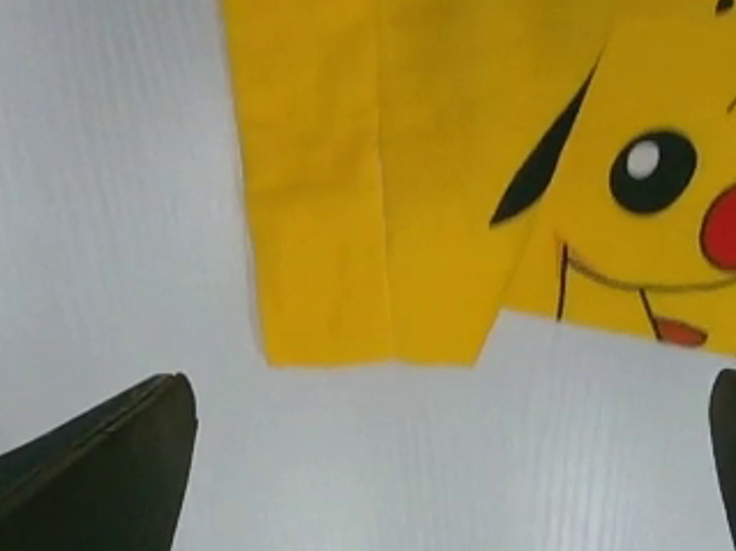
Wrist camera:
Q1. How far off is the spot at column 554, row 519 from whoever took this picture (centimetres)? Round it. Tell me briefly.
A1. 34 centimetres or so.

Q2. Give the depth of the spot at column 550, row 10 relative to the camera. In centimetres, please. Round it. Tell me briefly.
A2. Somewhere near 25 centimetres.

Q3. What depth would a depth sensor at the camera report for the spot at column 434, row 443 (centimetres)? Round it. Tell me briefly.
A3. 32 centimetres.

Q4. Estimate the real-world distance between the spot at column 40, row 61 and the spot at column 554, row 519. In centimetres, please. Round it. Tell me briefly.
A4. 24 centimetres

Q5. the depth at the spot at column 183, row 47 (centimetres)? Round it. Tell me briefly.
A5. Maybe 25 centimetres.

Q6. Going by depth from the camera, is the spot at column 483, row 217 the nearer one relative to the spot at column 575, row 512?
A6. yes

